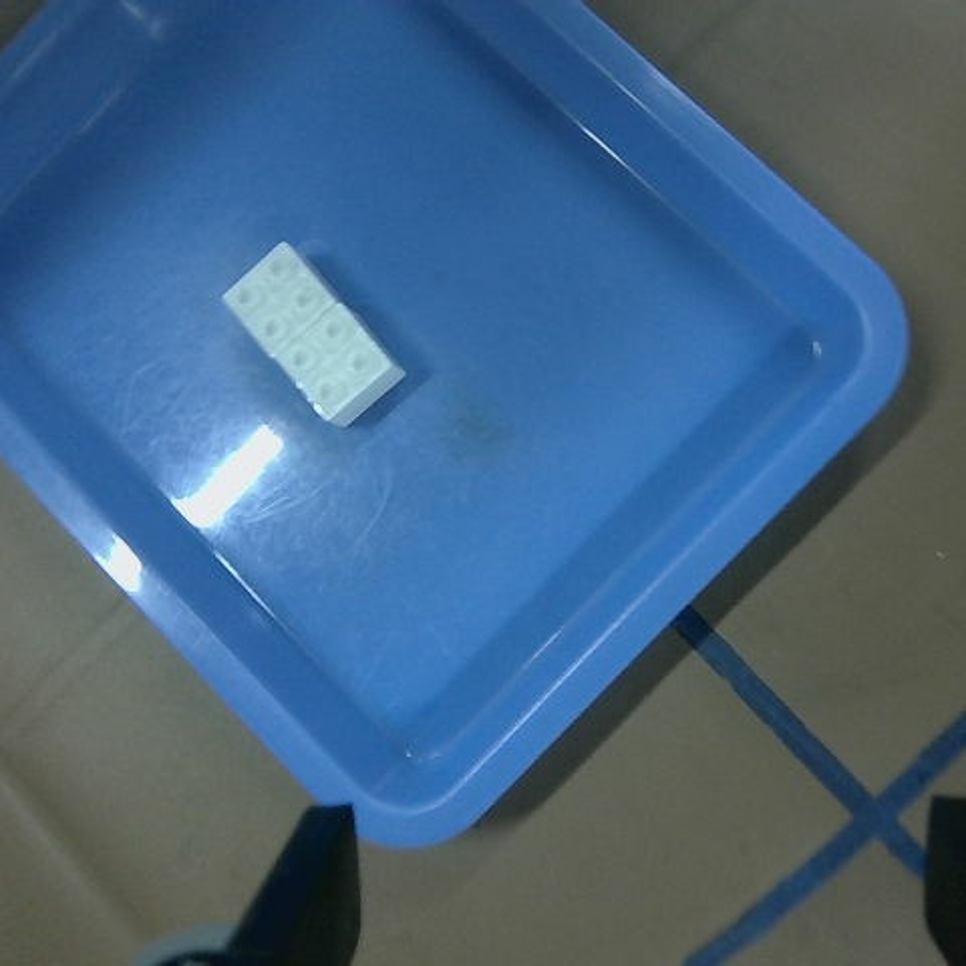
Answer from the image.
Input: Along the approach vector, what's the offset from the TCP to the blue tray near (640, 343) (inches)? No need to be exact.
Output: 8 inches more.
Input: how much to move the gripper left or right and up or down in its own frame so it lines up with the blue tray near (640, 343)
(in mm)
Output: You'd move 15 millimetres right and 89 millimetres up.
